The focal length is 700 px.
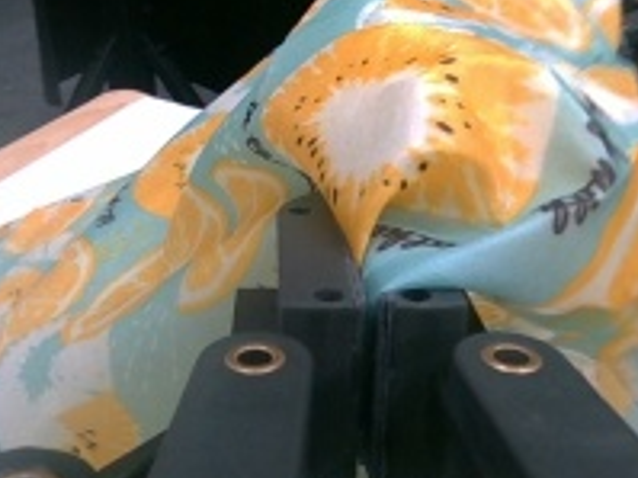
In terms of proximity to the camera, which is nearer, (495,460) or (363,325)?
(495,460)

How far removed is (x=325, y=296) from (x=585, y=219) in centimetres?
4.1

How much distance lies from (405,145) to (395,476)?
44mm

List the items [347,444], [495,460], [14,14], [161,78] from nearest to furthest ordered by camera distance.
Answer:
1. [495,460]
2. [347,444]
3. [161,78]
4. [14,14]

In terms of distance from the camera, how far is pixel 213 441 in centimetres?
6.3

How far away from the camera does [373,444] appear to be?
9.1 cm

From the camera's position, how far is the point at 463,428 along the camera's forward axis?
7.3cm

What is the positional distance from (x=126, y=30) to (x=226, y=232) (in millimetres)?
1423

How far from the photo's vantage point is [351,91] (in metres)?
0.108

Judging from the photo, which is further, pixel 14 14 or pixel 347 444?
pixel 14 14

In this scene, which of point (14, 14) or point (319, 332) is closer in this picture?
point (319, 332)

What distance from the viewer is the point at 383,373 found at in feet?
0.290

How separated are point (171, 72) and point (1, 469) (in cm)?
152.0

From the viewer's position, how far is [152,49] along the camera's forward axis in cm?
149.0

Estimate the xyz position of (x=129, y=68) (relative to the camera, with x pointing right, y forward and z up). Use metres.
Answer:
(-0.411, 1.503, 0.368)

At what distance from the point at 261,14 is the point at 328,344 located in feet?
4.403

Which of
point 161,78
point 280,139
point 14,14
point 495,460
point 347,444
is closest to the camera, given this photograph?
point 495,460

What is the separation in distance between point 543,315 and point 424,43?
45 millimetres

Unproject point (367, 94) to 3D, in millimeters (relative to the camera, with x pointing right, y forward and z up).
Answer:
(7, 105, 21)

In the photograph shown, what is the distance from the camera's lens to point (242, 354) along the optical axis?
0.257 feet

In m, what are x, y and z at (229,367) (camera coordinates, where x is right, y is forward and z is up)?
(-0.010, 0.075, -0.014)

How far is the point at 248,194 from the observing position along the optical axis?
5.37 inches

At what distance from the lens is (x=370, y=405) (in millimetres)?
91
